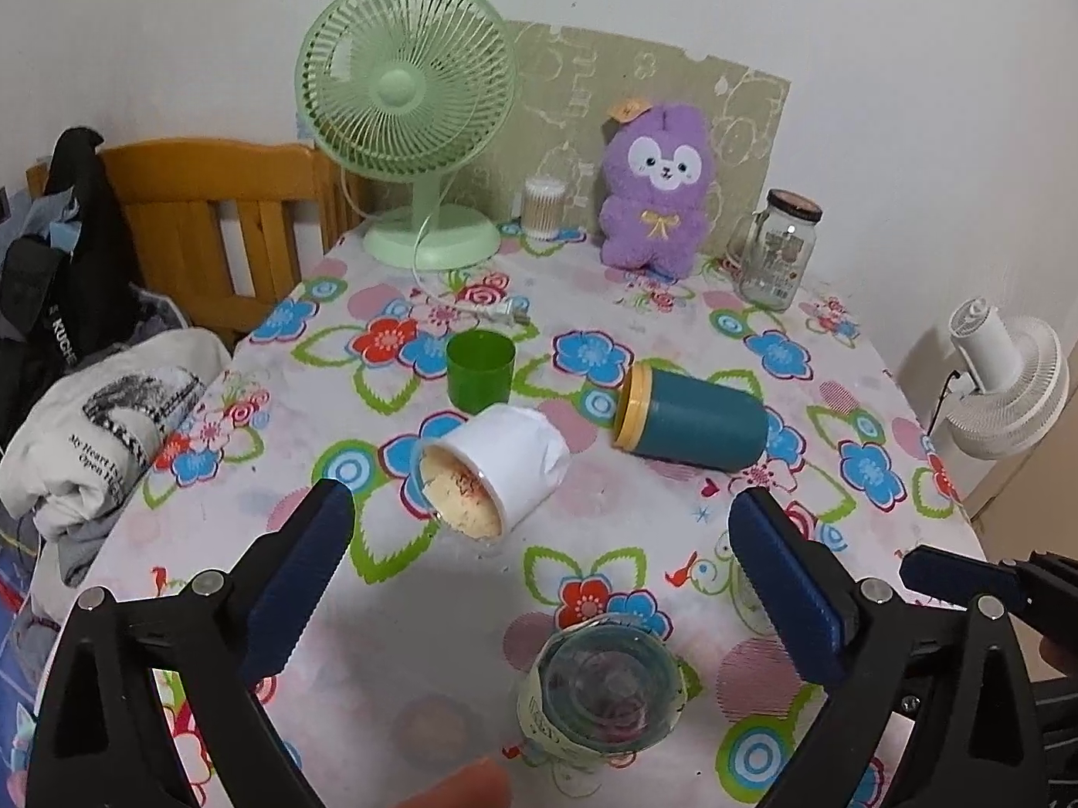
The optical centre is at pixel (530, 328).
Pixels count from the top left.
- Taking the camera as the origin, where is the yellow lid? Express it as x, y, z in m along x right, y down, z forward.
= (0.067, 0.040, 0.313)
- Identify the green fan and give its position relative to the camera as x, y, z in m, using the axes x right, y down, z forward.
= (-0.116, -0.210, 0.390)
